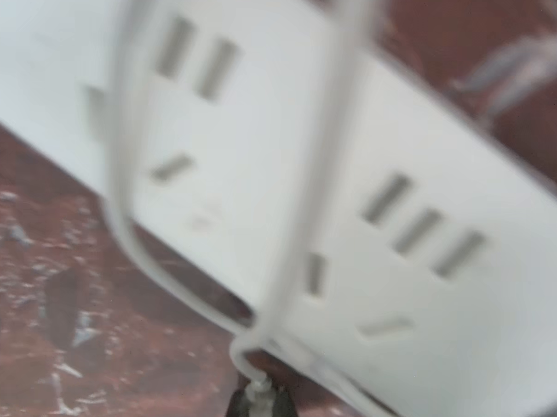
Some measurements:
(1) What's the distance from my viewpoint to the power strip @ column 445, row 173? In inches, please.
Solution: 1.7 in
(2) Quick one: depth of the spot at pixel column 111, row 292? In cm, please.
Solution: 9.0 cm
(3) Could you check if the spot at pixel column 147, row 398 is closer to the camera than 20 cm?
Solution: yes
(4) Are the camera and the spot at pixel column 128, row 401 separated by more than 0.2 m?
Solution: no
